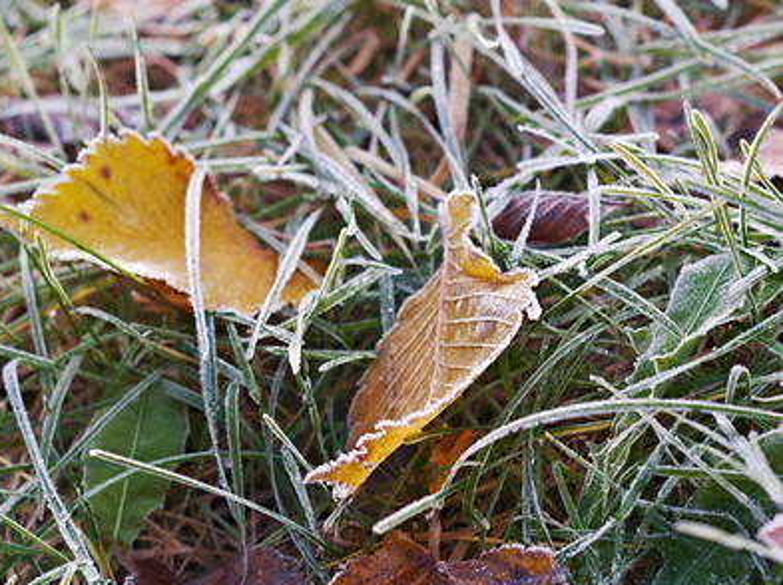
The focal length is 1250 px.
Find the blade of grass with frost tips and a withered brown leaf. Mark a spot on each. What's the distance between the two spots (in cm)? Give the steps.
Blade of grass with frost tips: at (202, 325), depth: about 22.6 cm
Withered brown leaf: at (433, 349), depth: about 22.2 cm
Difference in the image plane: about 4.2 cm
Depth difference = 22.6 - 22.2 = 0.4 cm
Distance = sqrt(difference in the image plane^2 + depth difference^2) = sqrt(4.2^2 + 0.4^2) = 4.2 cm
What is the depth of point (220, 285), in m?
0.244
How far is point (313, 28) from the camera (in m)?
0.303
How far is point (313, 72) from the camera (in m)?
0.311
